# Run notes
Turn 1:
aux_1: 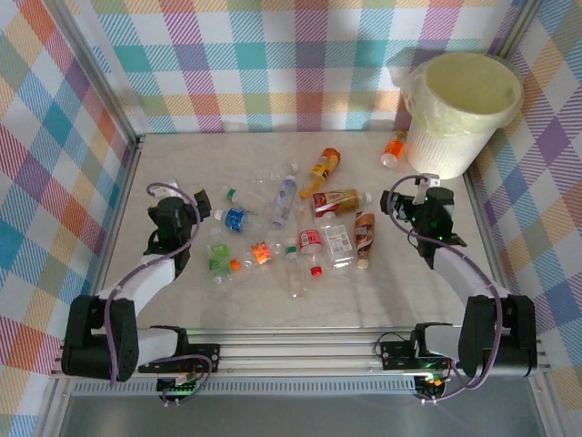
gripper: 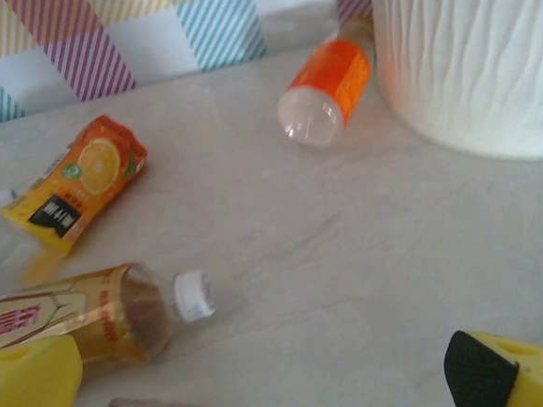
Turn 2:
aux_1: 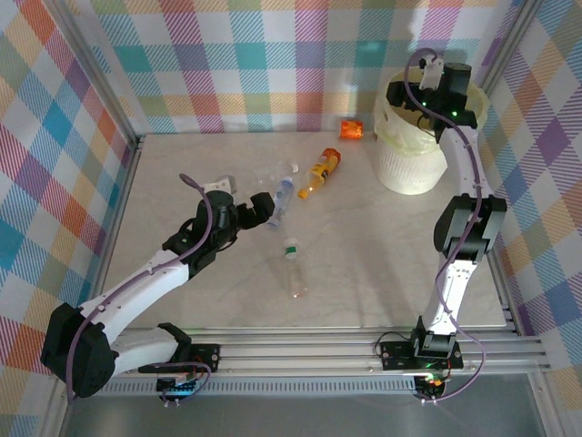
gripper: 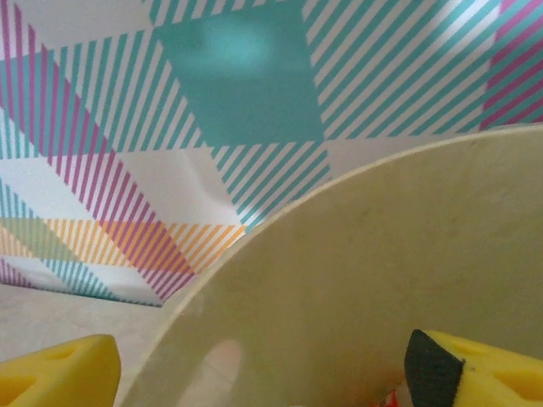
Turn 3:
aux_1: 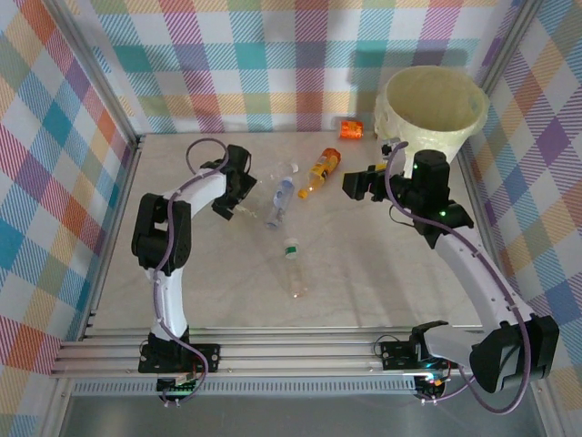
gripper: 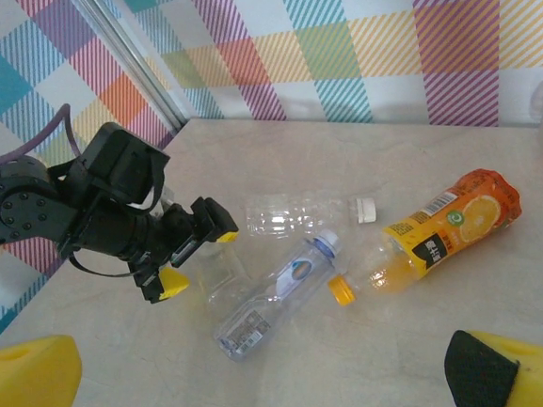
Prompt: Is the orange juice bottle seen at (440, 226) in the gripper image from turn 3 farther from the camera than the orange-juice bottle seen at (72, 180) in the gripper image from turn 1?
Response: Yes.

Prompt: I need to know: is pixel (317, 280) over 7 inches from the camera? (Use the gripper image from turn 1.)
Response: Yes.

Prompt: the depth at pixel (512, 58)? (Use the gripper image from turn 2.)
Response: Roughly 7.2 inches.

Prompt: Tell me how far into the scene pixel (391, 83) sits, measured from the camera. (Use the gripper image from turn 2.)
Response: Roughly 8.1 inches.

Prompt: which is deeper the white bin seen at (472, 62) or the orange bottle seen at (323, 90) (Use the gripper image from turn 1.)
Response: The orange bottle.

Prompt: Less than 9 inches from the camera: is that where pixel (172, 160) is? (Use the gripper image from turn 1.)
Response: No.

